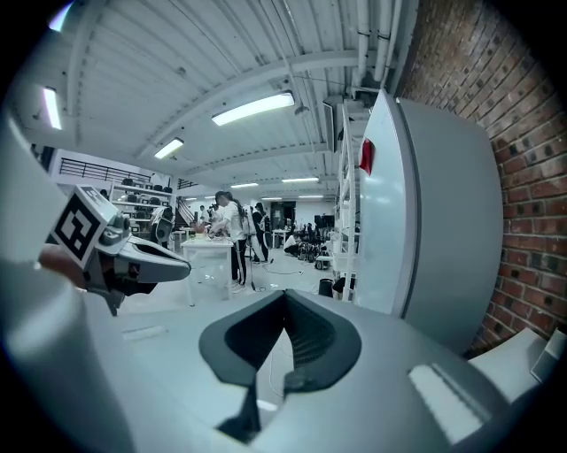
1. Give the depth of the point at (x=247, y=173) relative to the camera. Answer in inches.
About 150.8 in from the camera.
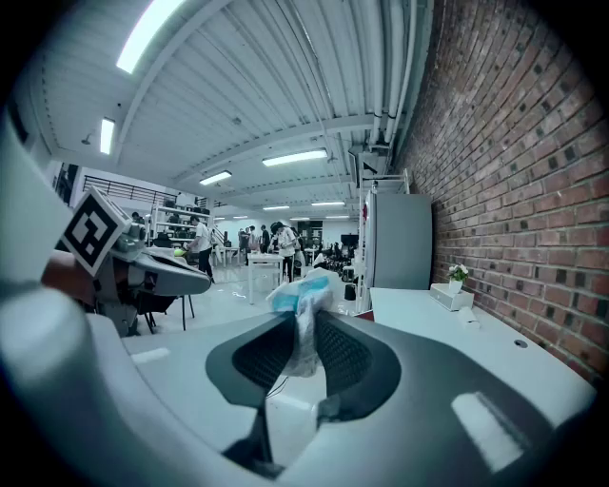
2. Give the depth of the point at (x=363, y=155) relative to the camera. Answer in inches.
About 83.4 in from the camera.
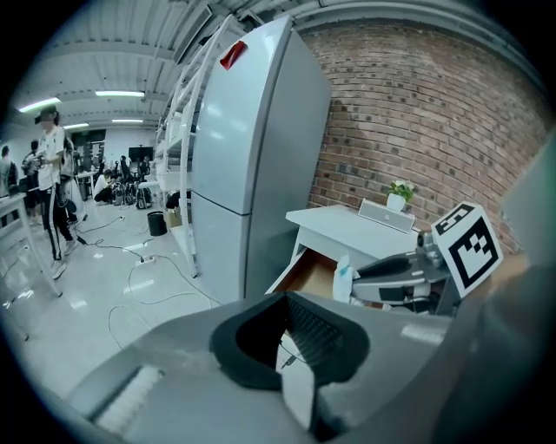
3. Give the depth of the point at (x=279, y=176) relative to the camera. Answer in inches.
About 20.4 in from the camera.
